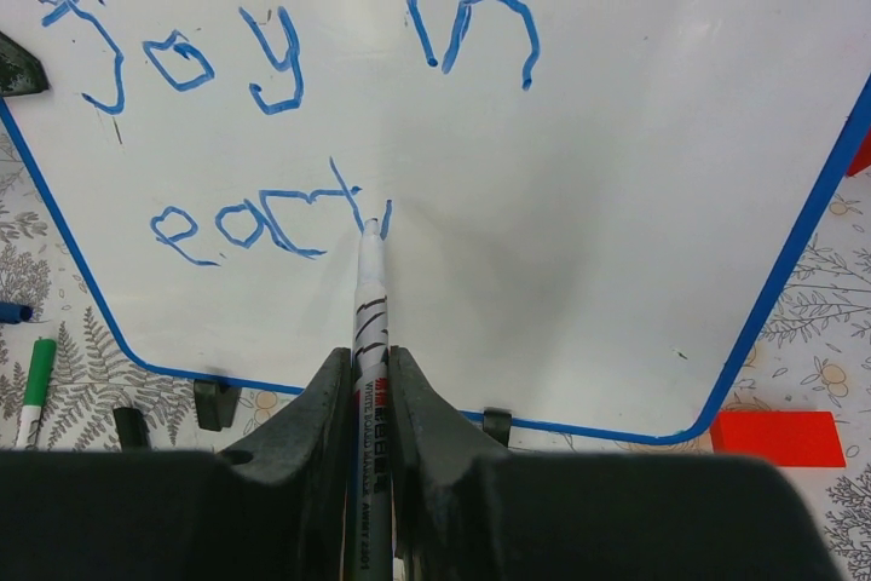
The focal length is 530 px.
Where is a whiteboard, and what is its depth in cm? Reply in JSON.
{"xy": [580, 144], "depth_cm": 16.6}
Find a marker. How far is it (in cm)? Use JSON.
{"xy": [369, 508], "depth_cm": 10.6}
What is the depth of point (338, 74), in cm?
16.9
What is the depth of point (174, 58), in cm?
17.8
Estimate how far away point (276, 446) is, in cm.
8.1
